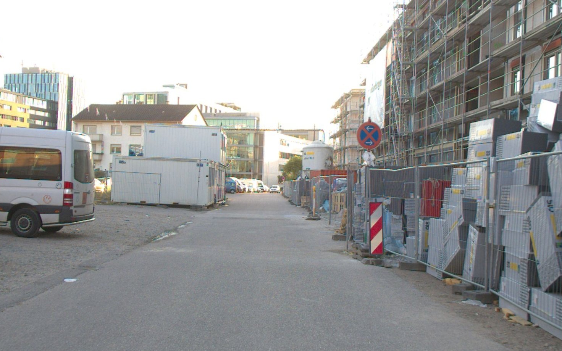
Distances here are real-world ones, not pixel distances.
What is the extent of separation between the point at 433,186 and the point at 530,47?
10.5 meters

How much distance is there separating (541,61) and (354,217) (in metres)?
9.73

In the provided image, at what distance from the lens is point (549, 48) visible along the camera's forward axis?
22.3 meters

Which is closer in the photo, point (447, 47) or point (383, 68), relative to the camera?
point (447, 47)

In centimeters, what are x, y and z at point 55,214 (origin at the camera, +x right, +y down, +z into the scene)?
(-556, 93, 1514)

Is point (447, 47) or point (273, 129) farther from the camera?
point (273, 129)

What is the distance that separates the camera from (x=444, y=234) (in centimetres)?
1098

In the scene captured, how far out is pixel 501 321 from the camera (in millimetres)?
7575

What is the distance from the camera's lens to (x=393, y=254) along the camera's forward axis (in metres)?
14.2

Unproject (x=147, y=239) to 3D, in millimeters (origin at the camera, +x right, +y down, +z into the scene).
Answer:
(-3805, 1743, 17465)

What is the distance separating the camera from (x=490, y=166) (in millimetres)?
8889

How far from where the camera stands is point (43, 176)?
15.2 m

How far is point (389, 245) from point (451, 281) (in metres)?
3.99

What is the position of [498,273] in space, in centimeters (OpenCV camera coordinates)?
(333, 143, 946)

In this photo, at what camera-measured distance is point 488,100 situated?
29556 millimetres

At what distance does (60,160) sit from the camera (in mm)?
15124

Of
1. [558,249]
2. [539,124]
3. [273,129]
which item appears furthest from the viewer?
[273,129]

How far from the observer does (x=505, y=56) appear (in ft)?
82.4

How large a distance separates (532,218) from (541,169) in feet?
1.96

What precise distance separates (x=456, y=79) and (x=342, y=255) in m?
19.0

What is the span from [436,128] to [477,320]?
1082 inches

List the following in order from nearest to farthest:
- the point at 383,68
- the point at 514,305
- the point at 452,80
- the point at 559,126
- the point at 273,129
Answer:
the point at 514,305
the point at 559,126
the point at 452,80
the point at 383,68
the point at 273,129

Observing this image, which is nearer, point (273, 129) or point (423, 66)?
point (423, 66)
